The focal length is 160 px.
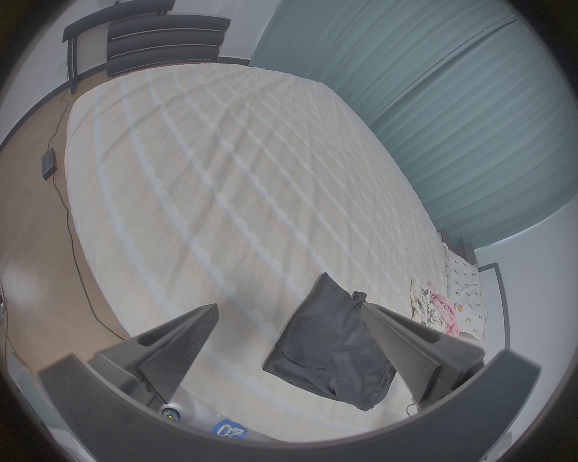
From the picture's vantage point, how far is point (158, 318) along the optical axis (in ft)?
0.471

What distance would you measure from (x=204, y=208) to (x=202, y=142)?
0.480 ft

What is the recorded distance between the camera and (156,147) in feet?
0.672

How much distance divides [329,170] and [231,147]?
27.0 cm

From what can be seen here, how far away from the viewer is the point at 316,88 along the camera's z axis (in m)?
0.744

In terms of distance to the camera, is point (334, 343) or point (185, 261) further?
point (334, 343)

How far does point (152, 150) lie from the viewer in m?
0.201

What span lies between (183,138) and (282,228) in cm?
26.0

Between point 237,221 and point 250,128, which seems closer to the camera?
point 237,221

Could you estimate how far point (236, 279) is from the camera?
21.1 cm

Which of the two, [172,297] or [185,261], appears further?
[185,261]

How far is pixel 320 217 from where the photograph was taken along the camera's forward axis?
335 mm

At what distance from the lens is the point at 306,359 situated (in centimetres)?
19.7

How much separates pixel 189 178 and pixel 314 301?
11.22 inches

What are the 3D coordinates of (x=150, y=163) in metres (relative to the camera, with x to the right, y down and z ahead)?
(-0.227, -0.112, 0.194)

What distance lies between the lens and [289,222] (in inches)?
11.46

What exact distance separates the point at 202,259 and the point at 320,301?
192 millimetres

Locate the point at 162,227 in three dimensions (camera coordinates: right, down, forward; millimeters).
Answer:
(-174, -5, 181)

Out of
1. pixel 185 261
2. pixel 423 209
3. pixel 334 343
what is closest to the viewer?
pixel 185 261

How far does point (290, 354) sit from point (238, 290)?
4.83 inches

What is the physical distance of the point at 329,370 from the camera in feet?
0.674

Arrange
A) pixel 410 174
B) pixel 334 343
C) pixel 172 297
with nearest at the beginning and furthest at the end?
pixel 172 297, pixel 334 343, pixel 410 174

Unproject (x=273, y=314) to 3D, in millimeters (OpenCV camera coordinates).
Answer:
(-22, 125, 217)
